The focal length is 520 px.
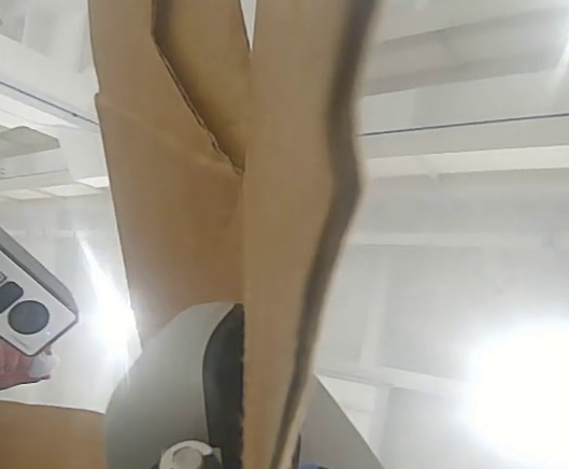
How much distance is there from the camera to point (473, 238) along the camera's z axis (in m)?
4.515

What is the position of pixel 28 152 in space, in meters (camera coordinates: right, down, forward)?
(-3.147, -1.015, 6.508)

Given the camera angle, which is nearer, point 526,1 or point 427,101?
point 526,1

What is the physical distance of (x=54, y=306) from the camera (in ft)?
0.763

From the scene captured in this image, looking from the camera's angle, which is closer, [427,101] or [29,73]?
[427,101]

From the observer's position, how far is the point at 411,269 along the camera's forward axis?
190.56 inches

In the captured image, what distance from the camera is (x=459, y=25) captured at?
442.2 cm

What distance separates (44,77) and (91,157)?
957 millimetres

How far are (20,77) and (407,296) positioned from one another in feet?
15.073

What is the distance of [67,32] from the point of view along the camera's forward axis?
239.13 inches

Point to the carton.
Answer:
(174, 141)

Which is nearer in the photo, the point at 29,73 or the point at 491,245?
the point at 491,245

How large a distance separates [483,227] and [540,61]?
124.7 centimetres

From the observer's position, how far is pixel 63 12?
19.977 ft

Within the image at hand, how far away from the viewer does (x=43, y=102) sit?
5762 mm

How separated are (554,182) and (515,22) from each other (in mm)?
1184

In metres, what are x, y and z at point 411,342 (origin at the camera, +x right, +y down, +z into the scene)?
(1.175, 0.983, 4.727)

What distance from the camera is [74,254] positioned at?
6420 mm
